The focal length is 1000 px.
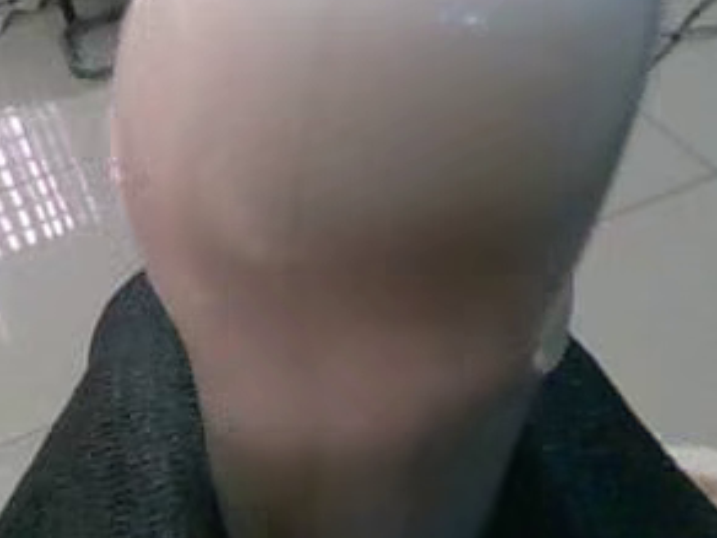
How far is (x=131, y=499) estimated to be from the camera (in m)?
0.06

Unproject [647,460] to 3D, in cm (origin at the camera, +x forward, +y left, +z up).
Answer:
(6.5, -1.8, -1.2)

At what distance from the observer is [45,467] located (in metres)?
0.07

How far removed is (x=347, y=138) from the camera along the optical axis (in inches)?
2.51

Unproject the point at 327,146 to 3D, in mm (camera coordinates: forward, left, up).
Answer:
(64, 2, 8)

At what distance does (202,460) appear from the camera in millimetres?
65

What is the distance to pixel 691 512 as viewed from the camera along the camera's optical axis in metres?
0.06

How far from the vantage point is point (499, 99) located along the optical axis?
0.07 m

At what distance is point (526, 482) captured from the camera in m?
0.06

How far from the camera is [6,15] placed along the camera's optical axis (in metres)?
1.70

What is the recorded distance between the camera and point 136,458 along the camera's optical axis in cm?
6.3

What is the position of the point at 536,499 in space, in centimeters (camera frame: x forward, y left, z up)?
(6.2, -1.1, -1.4)
